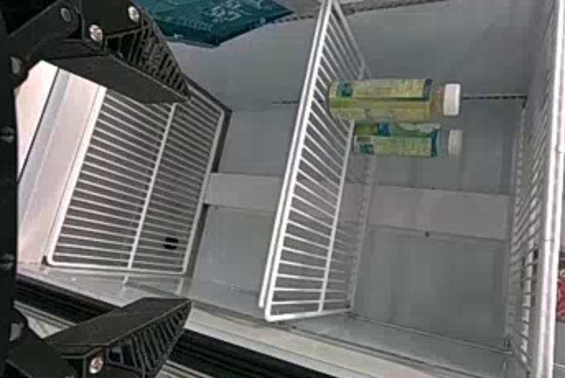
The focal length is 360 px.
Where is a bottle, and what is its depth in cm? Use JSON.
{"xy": [412, 101], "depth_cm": 46.6}
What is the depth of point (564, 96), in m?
0.35
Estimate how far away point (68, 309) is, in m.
0.39
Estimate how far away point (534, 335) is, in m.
0.31
